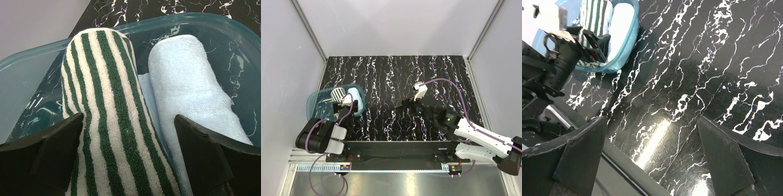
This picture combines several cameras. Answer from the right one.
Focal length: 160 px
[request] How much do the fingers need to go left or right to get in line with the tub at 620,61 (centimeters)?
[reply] Something like 8.6 cm to the left.
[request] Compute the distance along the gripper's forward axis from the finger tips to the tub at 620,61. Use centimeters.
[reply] 26.2 cm from the fingertips.
